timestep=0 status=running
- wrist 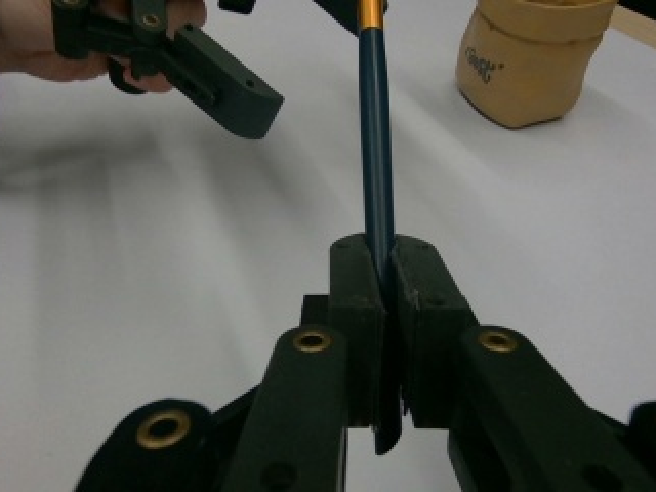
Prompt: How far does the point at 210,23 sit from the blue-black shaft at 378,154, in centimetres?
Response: 38.3 cm.

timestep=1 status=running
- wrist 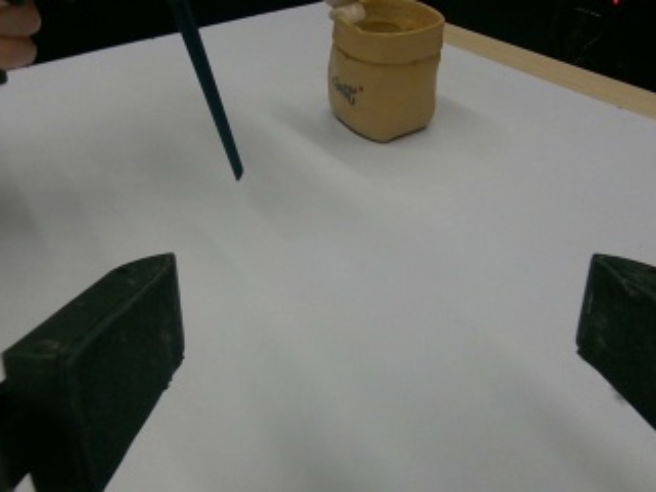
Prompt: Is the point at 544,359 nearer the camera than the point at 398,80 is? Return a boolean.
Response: True

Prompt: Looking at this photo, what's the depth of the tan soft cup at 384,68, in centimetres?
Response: 28.5 cm.

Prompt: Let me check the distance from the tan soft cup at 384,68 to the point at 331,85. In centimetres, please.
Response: 5.7 cm.

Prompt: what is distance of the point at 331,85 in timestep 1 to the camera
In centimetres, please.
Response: 33.1 cm.

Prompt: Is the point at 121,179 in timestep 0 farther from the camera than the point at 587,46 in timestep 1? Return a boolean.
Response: False

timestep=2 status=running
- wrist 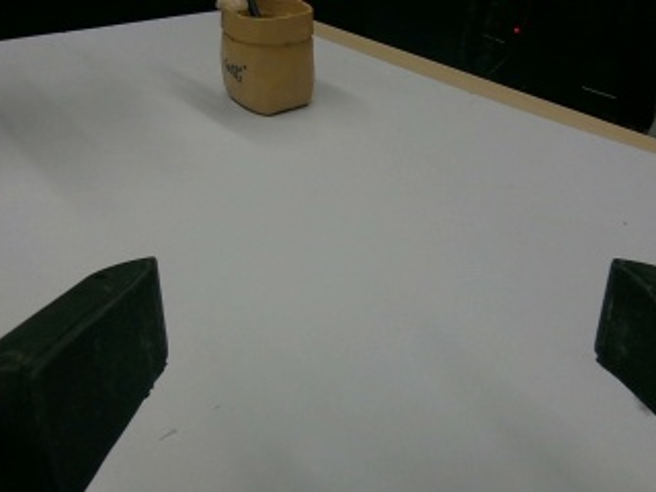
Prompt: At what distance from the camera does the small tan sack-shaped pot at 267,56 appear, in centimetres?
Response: 34.3 cm.

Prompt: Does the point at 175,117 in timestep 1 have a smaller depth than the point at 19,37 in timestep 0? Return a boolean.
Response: False

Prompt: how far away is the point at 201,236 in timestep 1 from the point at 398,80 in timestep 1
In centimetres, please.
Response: 16.1 cm.

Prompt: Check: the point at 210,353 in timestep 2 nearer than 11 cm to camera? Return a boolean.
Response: False

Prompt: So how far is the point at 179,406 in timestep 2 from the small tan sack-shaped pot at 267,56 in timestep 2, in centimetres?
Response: 26.9 cm.

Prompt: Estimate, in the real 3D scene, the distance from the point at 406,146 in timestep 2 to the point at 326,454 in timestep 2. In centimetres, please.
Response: 24.3 cm.

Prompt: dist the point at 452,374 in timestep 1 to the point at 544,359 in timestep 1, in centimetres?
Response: 4.1 cm.

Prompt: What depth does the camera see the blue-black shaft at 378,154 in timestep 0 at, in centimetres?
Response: 9.2 cm.

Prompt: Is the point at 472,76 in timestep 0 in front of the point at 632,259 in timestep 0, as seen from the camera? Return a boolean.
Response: False

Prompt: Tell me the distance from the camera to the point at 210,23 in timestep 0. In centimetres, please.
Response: 40.7 cm.

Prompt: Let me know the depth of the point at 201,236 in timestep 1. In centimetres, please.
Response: 25.5 cm.

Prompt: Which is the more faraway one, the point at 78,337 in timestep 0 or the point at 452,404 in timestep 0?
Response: The point at 78,337 in timestep 0.

